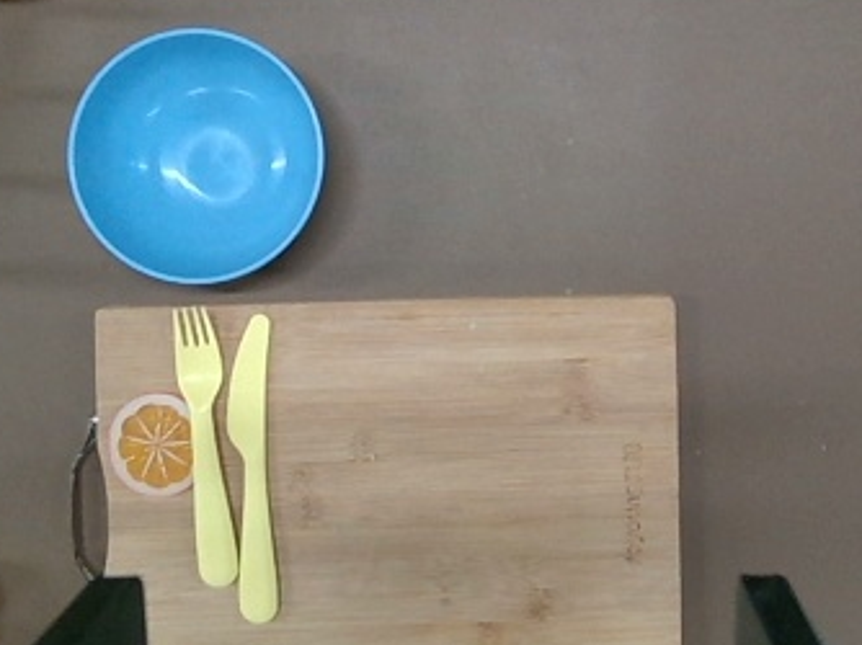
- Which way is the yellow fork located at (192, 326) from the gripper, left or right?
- Left
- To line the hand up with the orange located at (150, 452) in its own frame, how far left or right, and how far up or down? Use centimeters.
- 19.1 centimeters to the left, then 10.4 centimeters down
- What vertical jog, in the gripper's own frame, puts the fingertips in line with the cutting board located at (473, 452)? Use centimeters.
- 10.5 centimeters down
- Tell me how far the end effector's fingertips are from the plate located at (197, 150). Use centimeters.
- 44.7 centimeters
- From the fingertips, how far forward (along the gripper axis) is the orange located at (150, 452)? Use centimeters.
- 39.0 centimeters
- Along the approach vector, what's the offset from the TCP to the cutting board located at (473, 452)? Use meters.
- 0.395 meters
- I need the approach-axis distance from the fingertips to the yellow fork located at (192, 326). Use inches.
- 15.6 inches
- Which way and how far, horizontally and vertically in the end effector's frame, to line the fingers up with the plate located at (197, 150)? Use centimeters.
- 16.6 centimeters to the left, then 6.6 centimeters up
